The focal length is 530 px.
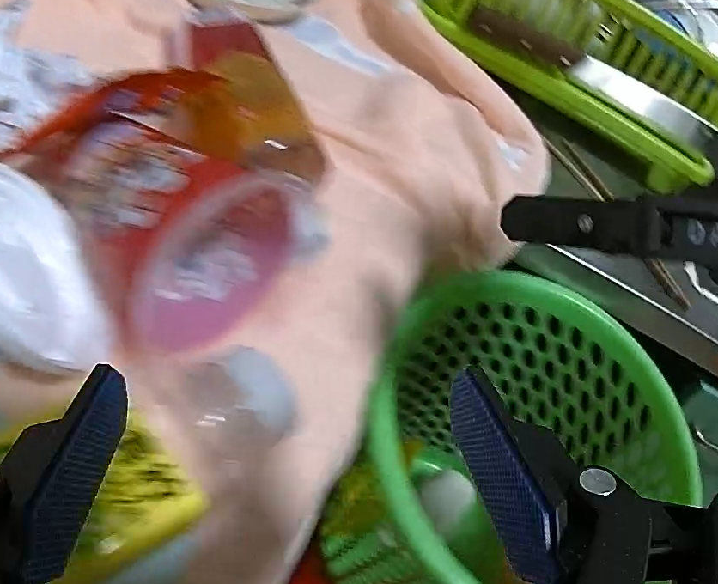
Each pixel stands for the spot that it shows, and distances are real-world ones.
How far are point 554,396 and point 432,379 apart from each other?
0.116m

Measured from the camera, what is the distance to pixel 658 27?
1.374ft

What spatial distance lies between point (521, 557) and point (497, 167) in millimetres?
363

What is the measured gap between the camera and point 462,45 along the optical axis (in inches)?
19.85

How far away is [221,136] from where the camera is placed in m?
0.240

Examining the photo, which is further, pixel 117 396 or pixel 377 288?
pixel 377 288

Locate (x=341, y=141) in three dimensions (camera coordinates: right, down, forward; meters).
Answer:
(-0.011, -0.102, 0.351)

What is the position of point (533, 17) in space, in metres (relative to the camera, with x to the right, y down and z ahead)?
(0.187, -0.271, 0.467)

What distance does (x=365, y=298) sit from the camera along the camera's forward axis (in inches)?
10.94

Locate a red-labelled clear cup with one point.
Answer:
(199, 257)

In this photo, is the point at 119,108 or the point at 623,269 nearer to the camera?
the point at 119,108

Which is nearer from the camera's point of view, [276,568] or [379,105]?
[276,568]

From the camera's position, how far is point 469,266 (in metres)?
0.392

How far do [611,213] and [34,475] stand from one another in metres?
0.175

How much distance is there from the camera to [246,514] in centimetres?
18.5

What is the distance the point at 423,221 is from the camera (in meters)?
0.340

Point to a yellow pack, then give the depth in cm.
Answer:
(148,480), 13.7 cm

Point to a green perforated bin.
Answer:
[560,334]

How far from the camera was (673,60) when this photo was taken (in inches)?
17.50

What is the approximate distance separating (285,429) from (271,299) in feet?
0.284
